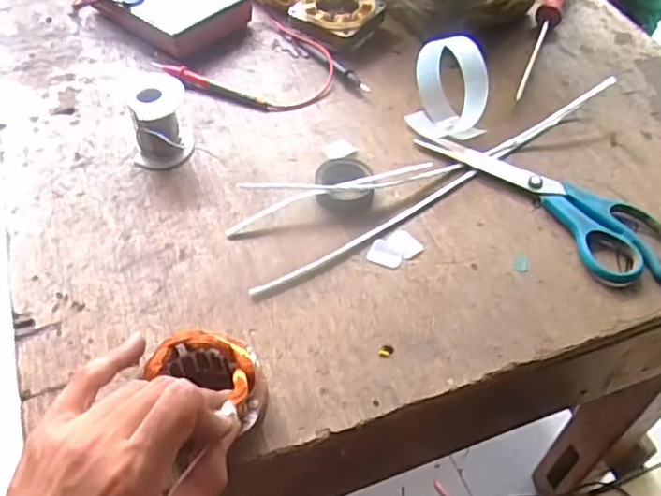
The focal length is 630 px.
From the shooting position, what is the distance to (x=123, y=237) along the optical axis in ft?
1.565

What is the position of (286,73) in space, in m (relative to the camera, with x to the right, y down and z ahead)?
(-0.043, -0.170, 0.612)

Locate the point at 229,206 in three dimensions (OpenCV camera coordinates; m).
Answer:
(-0.080, -0.033, 0.500)

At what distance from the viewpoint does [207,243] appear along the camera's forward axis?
47.5 centimetres

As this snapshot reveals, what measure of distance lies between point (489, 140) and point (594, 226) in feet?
0.412

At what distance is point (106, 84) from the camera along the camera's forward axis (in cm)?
59.6

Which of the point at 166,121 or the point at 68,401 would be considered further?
the point at 166,121

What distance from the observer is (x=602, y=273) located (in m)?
0.461

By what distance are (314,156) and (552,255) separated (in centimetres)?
20.9

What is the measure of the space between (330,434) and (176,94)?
0.290 m

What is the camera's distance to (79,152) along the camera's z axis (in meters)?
0.534

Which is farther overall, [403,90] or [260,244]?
[403,90]

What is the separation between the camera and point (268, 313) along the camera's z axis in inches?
17.18

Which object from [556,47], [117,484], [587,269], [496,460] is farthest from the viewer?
[496,460]

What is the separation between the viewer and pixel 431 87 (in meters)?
0.566

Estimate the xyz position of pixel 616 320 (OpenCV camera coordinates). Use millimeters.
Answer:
(199, 50, 438)

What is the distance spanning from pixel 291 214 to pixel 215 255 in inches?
2.70

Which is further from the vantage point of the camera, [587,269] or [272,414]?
[587,269]

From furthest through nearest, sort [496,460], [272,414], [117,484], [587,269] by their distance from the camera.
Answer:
[496,460] > [587,269] > [272,414] > [117,484]

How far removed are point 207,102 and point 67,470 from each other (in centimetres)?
37.6

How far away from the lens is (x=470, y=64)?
49.9cm

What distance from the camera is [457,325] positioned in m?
0.435

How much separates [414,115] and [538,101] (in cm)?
12.5
